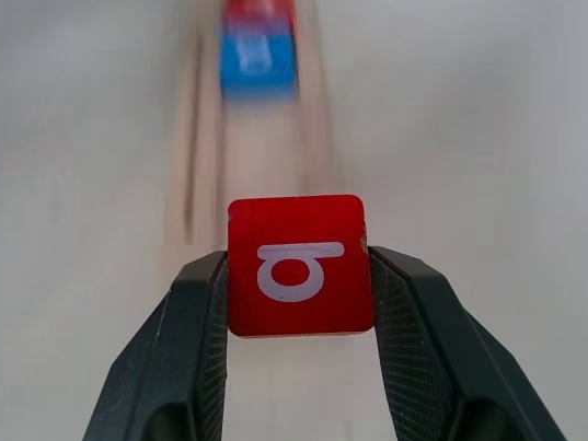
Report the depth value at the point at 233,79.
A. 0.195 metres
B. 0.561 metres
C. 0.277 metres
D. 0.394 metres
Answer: A. 0.195 metres
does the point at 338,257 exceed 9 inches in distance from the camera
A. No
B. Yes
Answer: A. No
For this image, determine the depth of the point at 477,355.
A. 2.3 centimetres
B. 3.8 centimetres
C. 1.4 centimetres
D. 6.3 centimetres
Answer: D. 6.3 centimetres
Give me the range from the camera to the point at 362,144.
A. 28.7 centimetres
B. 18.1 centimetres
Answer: B. 18.1 centimetres
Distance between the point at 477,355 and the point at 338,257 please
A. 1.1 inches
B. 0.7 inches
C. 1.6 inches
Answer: C. 1.6 inches
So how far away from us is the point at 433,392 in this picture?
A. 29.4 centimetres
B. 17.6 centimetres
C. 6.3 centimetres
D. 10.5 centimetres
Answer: C. 6.3 centimetres
